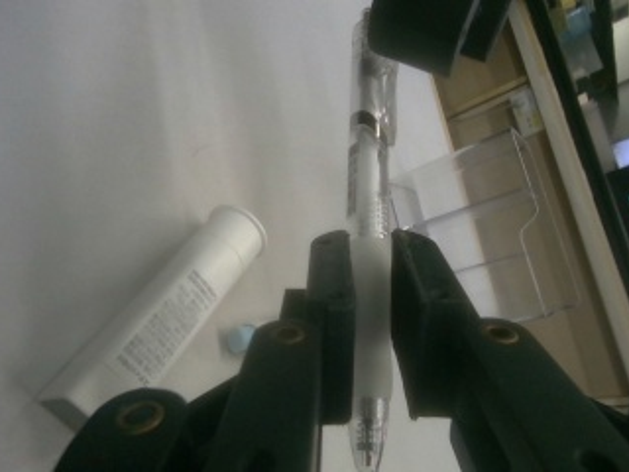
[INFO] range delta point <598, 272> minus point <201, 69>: 822 mm
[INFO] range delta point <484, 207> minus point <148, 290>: 151 mm
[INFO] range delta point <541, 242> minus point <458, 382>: 251 mm
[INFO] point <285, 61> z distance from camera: 275 mm
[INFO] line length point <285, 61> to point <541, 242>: 230 mm
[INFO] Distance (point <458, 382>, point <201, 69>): 193 mm
